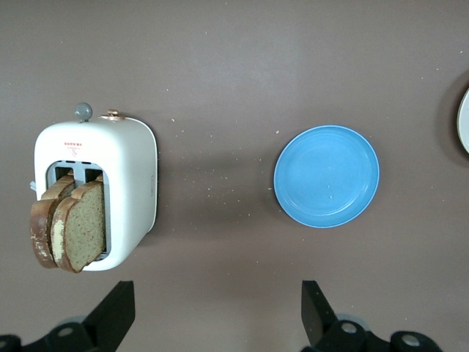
Is the toaster closer to the image's right edge than to its left edge?
no
If one sentence says the toaster is not left of centre and another says the toaster is not right of centre, which sentence is correct, the first or the second?
the second
